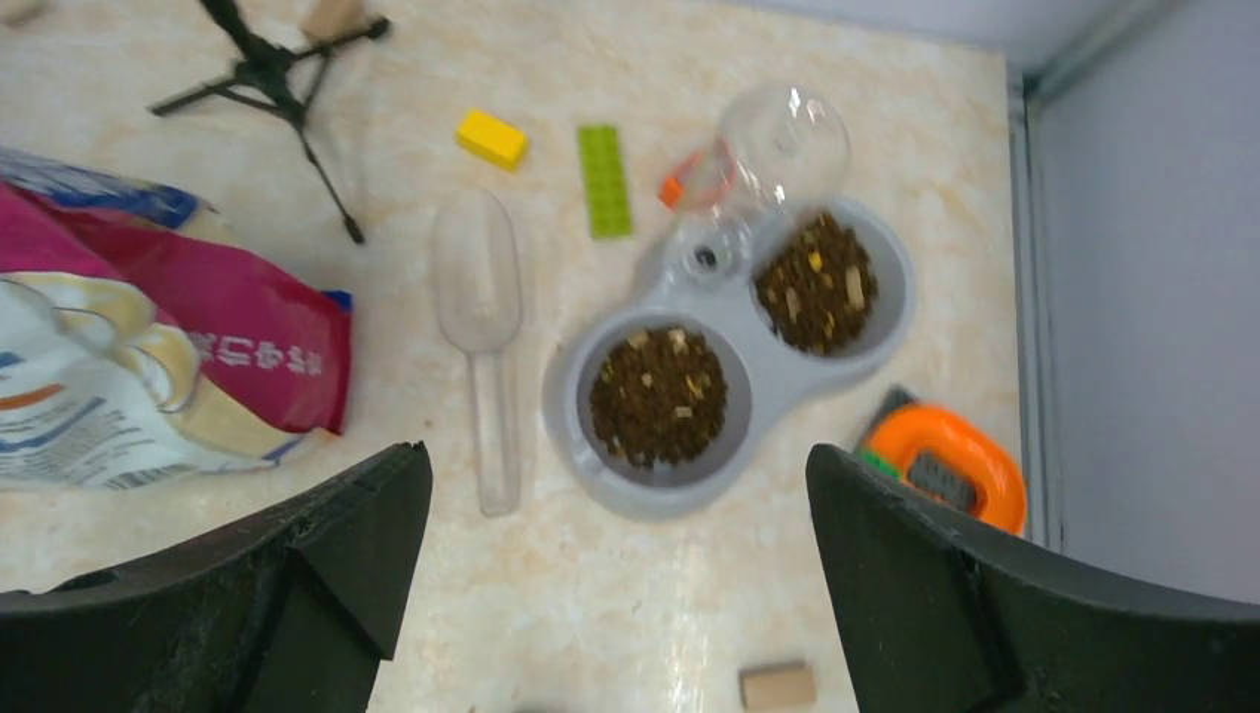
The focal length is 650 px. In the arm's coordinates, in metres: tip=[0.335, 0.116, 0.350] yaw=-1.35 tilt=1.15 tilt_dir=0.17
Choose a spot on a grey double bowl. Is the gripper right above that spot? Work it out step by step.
Grey double bowl: at (697, 268)
Where the gripper would land: (571, 513)
Error right in the image ≈ 0.084 m
Error up in the image ≈ 0.169 m
Image right, in the arm's axes = (cos(yaw), sin(yaw)) = (cos(-1.35), sin(-1.35)) = (0.219, -0.976)
Image up, in the arm's axes = (-sin(yaw), cos(yaw)) = (0.976, 0.219)
Move = error right * image right + error up * image up = 0.084 * (0.219, -0.976) + 0.169 * (0.976, 0.219) = (0.183, -0.045) m
Goal = tip + move = (0.335, 0.116) + (0.183, -0.045) = (0.518, 0.071) m
Length of the move = sqrt(0.183^2 + (-0.045)^2) = 0.188 m
Lined up (within 0.02 m)? 0.188 >= 0.02, so no
